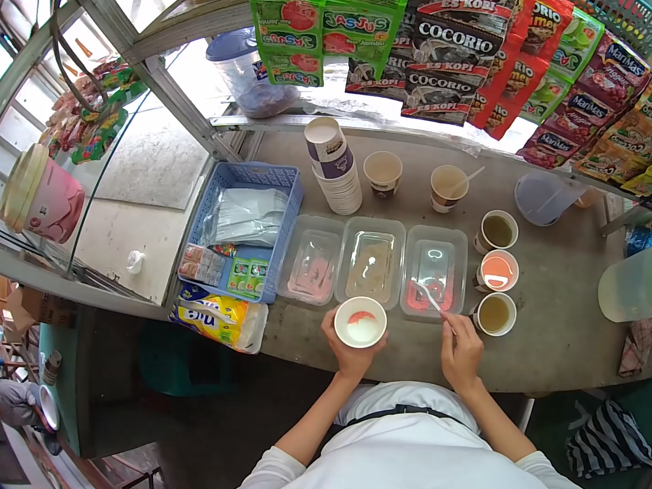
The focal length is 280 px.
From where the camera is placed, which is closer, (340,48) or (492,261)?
(340,48)

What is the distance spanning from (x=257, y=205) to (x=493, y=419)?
609 mm

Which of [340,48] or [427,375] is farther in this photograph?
[427,375]

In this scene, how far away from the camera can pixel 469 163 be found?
0.613m

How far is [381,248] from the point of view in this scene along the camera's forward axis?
22.56 inches

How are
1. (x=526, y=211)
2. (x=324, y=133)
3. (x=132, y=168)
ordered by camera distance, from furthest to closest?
(x=132, y=168) > (x=526, y=211) > (x=324, y=133)

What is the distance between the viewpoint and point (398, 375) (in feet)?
1.583

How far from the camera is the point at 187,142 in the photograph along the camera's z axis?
66.7cm

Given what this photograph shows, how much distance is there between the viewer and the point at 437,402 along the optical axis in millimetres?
368

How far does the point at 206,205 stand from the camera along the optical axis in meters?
0.609

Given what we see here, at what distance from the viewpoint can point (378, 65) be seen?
24.8cm

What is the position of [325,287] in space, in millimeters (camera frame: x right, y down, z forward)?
(-2, 87, 567)

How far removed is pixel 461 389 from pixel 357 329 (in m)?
0.206

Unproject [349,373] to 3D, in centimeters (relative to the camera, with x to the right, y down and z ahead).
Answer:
(3.2, 20.5, 41.4)

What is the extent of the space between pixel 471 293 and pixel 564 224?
327 millimetres

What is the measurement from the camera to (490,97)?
0.224 metres

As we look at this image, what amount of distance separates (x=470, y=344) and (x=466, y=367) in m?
0.037

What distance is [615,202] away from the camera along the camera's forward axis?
1.486 feet

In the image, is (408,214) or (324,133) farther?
(408,214)

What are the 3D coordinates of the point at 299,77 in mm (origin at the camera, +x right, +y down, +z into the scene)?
(-37, -202, 300)

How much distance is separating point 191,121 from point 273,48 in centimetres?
29.2

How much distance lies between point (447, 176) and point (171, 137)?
75.4cm

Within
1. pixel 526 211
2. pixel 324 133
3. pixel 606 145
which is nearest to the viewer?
pixel 606 145
